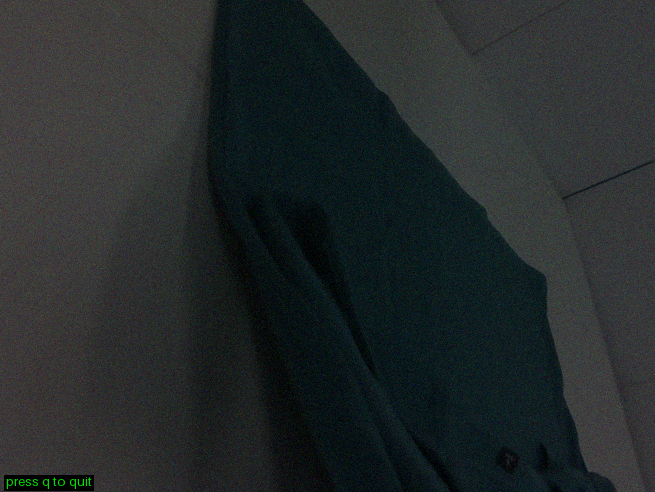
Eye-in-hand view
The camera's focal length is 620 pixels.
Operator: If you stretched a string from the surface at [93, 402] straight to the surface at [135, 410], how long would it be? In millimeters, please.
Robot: 17
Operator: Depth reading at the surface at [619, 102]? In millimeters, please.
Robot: 1016
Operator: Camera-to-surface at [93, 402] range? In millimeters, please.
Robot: 203
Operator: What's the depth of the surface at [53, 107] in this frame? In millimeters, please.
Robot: 234
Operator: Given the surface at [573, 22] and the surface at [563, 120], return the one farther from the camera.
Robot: surface at [563, 120]
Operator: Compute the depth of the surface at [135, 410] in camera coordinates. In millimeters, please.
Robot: 215
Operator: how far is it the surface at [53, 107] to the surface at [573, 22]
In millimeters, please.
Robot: 862
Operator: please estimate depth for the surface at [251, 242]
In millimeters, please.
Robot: 290
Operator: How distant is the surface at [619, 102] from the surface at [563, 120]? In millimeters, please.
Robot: 87
